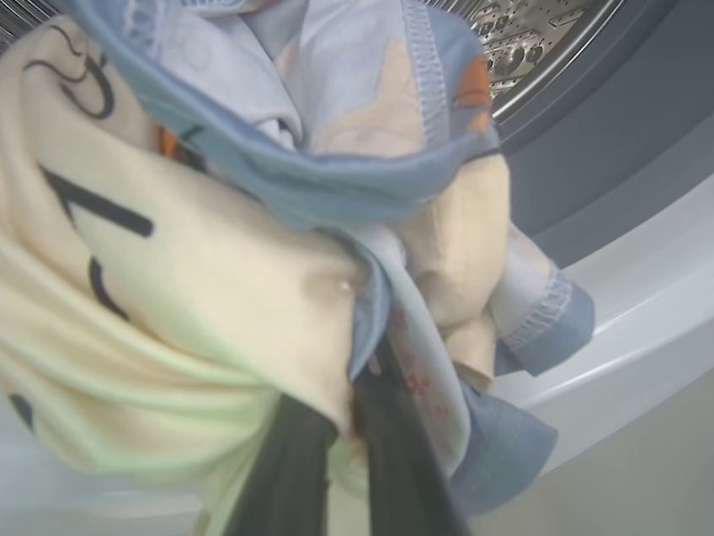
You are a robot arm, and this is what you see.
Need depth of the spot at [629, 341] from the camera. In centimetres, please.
18 centimetres from the camera.
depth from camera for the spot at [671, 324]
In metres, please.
0.17 metres from the camera.
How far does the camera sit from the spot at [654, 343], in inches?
7 inches from the camera.
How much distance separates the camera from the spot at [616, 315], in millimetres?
Approximately 177 millimetres.
